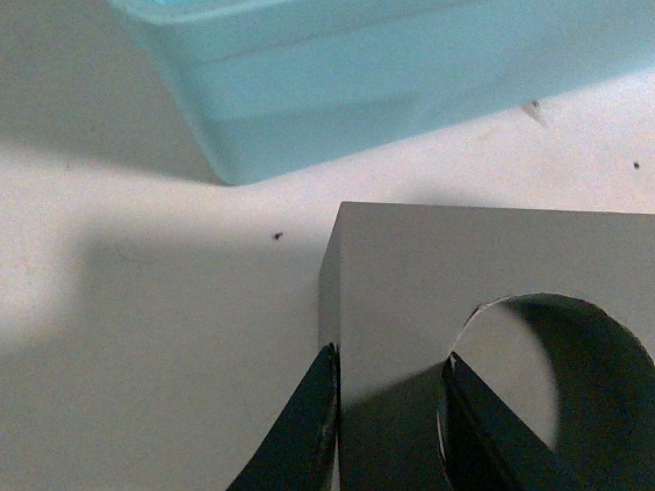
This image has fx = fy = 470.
<question>Estimate the distance from the camera to the round-recess cube at pixel 488,259. Say it as you would aloud.</question>
<answer>Ten centimetres.</answer>
<question>How far apart, point to point, are the point at 321,180 and the round-recess cube at pixel 488,259? Say it as you would aloud.</question>
<answer>Eleven centimetres.</answer>
<question>For this image, determine the depth of the point at 359,250. Say it as you would aloud.</question>
<answer>Ten centimetres.</answer>
<question>Which object lies further away from the lens, the point at 230,138 or the point at 430,19?</question>
<answer>The point at 230,138.</answer>
<question>Note to self: check how much farther the point at 321,180 is from the camera than the point at 564,390. Say it as you would aloud.</question>
<answer>Eight centimetres.</answer>
<question>Is the point at 30,459 nearer the camera than the point at 263,72, or is it the reverse?</question>
<answer>The point at 263,72.</answer>
